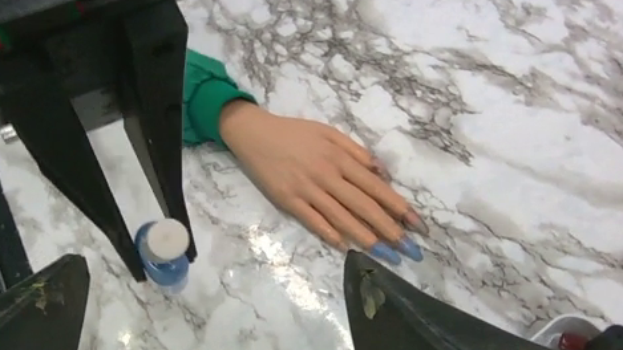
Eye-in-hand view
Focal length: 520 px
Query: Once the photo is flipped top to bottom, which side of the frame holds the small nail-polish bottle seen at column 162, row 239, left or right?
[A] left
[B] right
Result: [A]
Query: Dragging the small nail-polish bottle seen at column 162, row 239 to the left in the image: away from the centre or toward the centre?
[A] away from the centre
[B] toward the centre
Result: [A]
